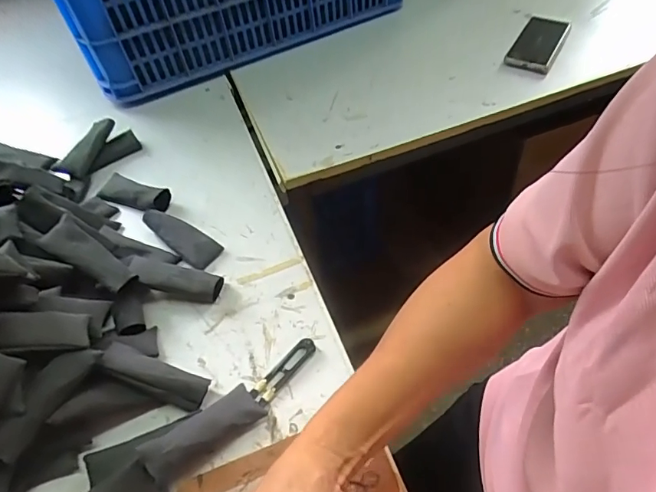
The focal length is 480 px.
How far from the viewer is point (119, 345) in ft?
1.617

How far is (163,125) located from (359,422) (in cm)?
62.1

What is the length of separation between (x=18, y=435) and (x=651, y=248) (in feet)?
1.561

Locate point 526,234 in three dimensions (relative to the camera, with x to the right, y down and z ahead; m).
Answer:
(0.136, -0.008, 0.320)

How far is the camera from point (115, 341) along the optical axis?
1.642 feet

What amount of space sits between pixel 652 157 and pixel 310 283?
38.5 cm

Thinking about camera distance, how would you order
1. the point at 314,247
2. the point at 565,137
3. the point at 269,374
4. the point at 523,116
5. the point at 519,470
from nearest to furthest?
the point at 519,470 < the point at 269,374 < the point at 523,116 < the point at 565,137 < the point at 314,247

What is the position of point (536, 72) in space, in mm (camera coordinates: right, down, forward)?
(335, -279, 746)

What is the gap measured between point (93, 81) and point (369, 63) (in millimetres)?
511

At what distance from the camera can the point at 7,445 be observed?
411mm

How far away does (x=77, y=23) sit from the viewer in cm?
71.0

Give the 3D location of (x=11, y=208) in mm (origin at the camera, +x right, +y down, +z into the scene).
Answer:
(-329, -39, 535)

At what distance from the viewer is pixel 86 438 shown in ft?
1.517

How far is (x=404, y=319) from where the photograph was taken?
0.342 metres

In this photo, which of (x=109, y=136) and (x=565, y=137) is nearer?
(x=109, y=136)

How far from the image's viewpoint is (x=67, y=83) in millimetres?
872

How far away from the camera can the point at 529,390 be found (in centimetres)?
41.6

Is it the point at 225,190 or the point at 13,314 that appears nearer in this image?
the point at 13,314

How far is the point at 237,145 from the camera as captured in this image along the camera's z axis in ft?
2.419

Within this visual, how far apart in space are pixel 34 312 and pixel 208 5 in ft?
1.735

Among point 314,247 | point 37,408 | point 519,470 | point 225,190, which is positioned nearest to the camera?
point 519,470

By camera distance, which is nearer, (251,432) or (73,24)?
(251,432)

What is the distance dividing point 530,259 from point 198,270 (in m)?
0.372
